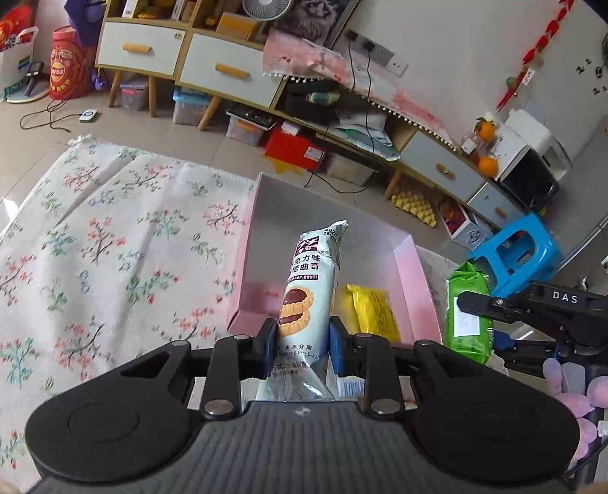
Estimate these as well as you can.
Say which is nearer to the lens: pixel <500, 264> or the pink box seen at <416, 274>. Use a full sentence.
Depth-wise, of pixel <500, 264> and the pink box seen at <416, 274>, the nearer is the pink box seen at <416, 274>.
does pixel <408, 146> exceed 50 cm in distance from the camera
yes
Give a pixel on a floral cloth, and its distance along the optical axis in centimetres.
<114, 247>, 23.8 cm
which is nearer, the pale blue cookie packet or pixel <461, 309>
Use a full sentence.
In the depth comparison of the pale blue cookie packet and pixel <461, 309>, the closer one is the pale blue cookie packet.
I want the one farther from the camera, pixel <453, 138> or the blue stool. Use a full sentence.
Of pixel <453, 138> and the blue stool, the one sitting further away is the blue stool.
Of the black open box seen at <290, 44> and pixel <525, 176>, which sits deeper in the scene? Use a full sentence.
I don't see any black open box in this image.
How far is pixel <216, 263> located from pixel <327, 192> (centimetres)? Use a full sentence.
The real-world distance between pixel <216, 263> and pixel <327, 192> is approximately 85.5 cm.
